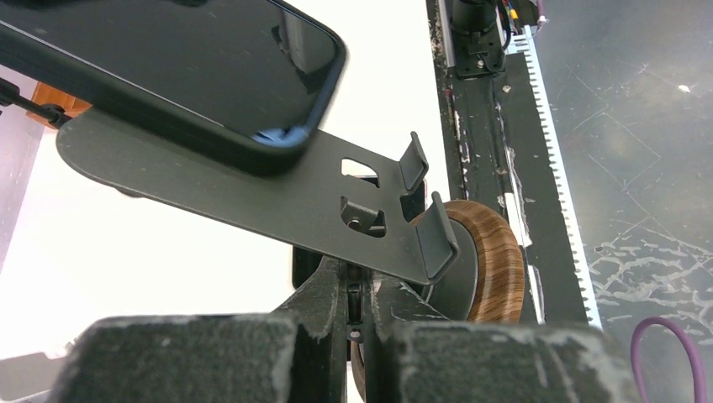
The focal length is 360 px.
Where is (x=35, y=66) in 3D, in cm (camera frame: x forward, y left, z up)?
(8.1, 7.4, 3.1)

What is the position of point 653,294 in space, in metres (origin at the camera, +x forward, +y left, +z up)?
(0.404, -0.327, -0.103)

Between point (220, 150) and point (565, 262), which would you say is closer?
point (220, 150)

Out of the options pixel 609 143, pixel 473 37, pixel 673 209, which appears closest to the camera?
pixel 673 209

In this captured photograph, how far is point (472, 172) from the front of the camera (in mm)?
489

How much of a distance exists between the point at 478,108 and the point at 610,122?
16.9 centimetres

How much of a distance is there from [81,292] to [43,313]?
2.47 inches

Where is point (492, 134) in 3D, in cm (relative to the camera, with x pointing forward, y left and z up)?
(50.2, -18.0, 9.4)

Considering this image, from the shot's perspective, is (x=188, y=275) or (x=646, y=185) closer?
(x=646, y=185)

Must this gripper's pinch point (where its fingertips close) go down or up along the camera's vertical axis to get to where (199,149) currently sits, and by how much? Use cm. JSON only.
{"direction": "up", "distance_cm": 3.2}

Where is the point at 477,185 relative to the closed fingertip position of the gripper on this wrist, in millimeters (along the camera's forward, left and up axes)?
(333, -154, 42)

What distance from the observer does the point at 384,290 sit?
0.092m

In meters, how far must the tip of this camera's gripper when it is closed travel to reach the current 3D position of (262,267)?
0.378

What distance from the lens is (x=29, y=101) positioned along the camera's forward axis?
1.365 ft

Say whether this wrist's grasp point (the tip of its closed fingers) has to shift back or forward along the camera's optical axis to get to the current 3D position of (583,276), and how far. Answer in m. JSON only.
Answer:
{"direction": "forward", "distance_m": 0.273}

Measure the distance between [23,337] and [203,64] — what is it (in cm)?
66.4

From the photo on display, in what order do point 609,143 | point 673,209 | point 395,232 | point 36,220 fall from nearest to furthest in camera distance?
point 395,232 < point 673,209 < point 609,143 < point 36,220

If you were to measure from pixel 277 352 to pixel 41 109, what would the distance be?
565 millimetres

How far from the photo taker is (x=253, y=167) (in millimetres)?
97

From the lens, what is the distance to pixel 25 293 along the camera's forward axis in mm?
548

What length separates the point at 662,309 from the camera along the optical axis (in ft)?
1.305

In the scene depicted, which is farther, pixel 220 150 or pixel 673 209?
pixel 673 209

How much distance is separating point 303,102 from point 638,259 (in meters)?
0.469

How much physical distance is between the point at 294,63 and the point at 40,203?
71.1cm

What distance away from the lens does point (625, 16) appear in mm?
524

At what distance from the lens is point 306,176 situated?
0.110m

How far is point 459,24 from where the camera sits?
544 millimetres
